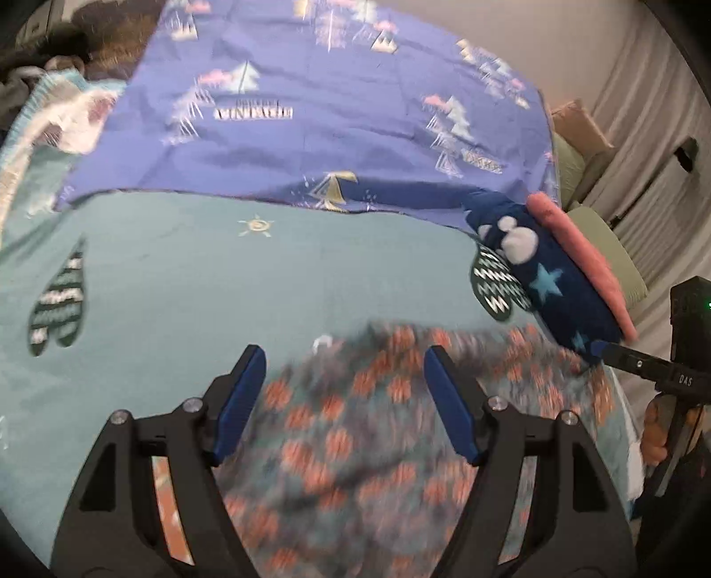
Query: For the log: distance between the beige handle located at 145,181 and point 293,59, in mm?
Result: No beige handle in view
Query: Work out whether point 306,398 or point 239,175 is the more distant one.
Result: point 239,175
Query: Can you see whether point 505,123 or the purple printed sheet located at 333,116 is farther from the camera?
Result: point 505,123
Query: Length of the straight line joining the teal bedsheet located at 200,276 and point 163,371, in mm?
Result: 97
